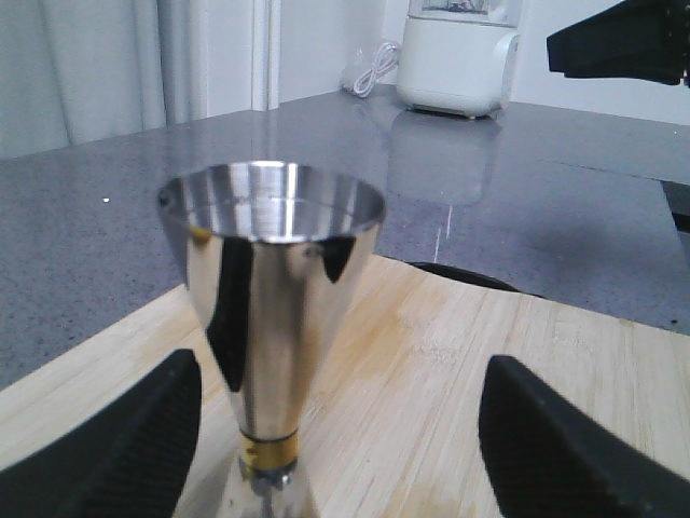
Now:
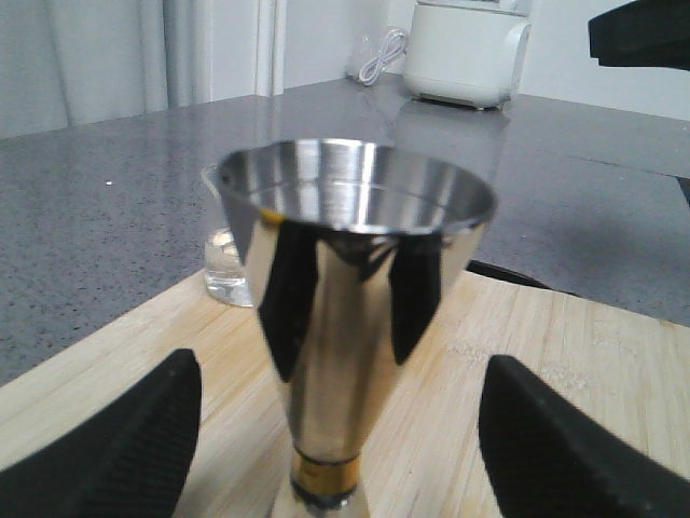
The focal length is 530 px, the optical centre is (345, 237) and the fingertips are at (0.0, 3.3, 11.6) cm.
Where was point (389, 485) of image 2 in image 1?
[347, 471]
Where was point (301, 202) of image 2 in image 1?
[236, 218]
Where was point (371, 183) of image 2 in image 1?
[295, 198]
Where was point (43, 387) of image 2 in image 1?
[36, 392]
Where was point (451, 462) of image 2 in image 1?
[406, 451]
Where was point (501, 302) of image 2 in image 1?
[469, 305]
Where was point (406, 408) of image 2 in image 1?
[370, 404]
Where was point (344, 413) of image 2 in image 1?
[277, 397]
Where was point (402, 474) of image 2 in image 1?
[360, 462]
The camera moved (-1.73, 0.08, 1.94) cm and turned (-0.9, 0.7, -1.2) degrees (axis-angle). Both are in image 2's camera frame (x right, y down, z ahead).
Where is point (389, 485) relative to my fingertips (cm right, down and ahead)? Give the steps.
In image 1: (347, 471)
Lens distortion: small
Without the rotation = (347, 471) rotated by (0.9, -0.7, 1.2) degrees = (336, 461)
Shift in x = 336 − 389 = -53 px
Pixels from centre = 336 − 345 = -9 px
Depth = (focal length × move right − pixels from centre × move ahead) / shift = (530 × (-1.73) − (-9) × 1.94) / (-53) = (-916.9 − (-17.46)) / (-53) = -899.44 / (-53) = 17.0 cm
Right of the camera = (x − centre x) × depth / focal length = (389 − 345) × 17.0 / 530 = 1.4 cm
Down from the camera = (y − centre y) × depth / focal length = (485 − 237) × 17.0 / 530 = 8.0 cm
From the fingertips = (right, down, depth) − fingertips = (1.4, 8.0, 17.0) − (0.0, 3.3, 11.6) = (1.4, 4.7, 5.4) cm
Would the fingertips close on that exact spot? no
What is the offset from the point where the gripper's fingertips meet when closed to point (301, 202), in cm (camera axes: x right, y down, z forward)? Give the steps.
In image 1: (236, 218)
Lens distortion: small
Without the rotation = (236, 218) rotated by (0.9, -0.7, 1.2) degrees = (230, 207)
Shift in x = 230 − 301 = -71 px
Pixels from centre = 230 − 345 = -115 px
Depth = (focal length × move right − pixels from centre × move ahead) / shift = (530 × (-1.73) − (-115) × 1.94) / (-71) = (-916.9 − (-223.1)) / (-71) = -693.8 / (-71) = 9.8 cm
Right of the camera = (x − centre x) × depth / focal length = (301 − 345) × 9.8 / 530 = -0.8 cm
Down from the camera = (y − centre y) × depth / focal length = (202 − 237) × 9.8 / 530 = -0.6 cm
From the fingertips = (right, down, depth) − fingertips = (-0.8, -0.6, 9.8) − (0.0, 3.3, 11.6) = (-0.8, -3.9, -1.8) cm
Would the fingertips close on that exact spot? no
